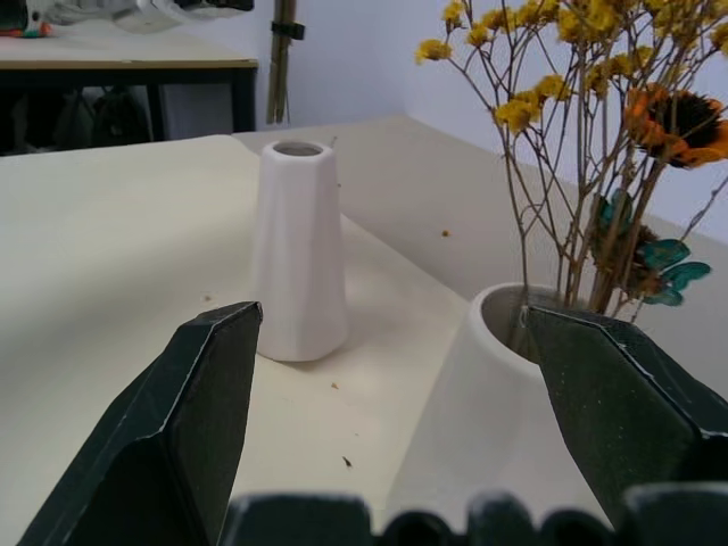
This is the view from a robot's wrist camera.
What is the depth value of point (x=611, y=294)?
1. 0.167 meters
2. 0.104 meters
1
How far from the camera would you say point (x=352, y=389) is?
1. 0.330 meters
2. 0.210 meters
1
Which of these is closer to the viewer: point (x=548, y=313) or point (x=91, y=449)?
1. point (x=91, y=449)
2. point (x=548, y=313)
1
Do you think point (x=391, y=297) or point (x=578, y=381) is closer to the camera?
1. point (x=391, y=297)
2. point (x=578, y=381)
2
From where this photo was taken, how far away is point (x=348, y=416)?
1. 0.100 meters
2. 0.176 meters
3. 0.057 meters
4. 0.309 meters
4
